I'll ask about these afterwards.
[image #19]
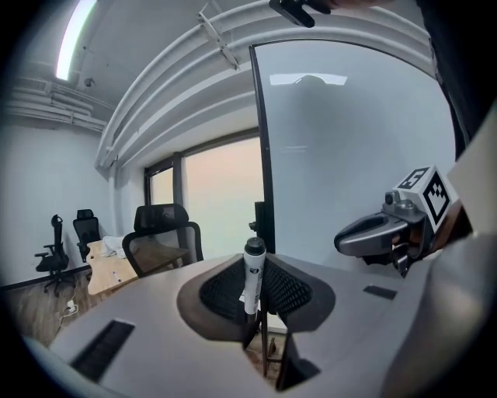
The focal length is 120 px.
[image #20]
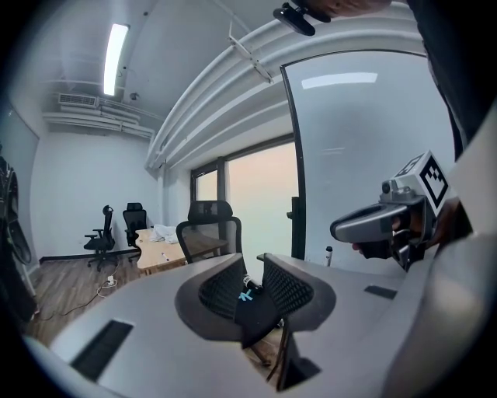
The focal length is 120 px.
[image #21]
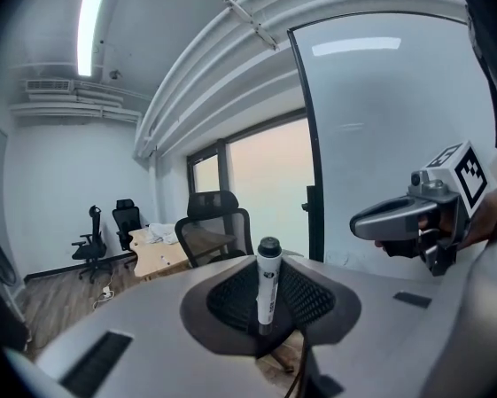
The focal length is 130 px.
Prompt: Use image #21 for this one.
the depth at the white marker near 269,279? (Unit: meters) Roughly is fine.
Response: approx. 0.10 meters

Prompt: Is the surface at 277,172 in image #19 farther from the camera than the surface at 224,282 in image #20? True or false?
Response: true

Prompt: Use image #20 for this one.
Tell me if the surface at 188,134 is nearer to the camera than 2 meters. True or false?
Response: true

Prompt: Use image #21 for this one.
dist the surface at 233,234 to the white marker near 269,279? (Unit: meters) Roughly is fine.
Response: approx. 0.87 meters

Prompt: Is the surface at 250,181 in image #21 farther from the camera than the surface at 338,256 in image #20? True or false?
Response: true

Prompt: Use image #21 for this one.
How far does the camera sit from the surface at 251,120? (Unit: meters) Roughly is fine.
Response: approx. 1.10 meters

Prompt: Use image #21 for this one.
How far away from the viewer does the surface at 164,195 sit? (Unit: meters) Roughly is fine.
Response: approx. 2.17 meters

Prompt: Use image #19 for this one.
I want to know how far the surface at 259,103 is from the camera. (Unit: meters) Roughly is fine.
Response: approx. 0.25 meters

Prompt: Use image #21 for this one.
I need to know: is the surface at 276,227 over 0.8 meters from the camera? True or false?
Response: true

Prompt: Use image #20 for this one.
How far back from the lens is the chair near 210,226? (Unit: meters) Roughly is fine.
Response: approx. 0.83 meters

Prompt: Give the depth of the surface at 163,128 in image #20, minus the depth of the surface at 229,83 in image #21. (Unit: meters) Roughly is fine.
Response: 0.18 meters

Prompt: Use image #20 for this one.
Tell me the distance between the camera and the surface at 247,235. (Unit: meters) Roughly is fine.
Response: approx. 1.35 meters

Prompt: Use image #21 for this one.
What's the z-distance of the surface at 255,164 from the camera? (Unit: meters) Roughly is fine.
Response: approx. 1.31 meters

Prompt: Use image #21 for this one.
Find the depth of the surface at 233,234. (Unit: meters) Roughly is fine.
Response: approx. 0.94 meters

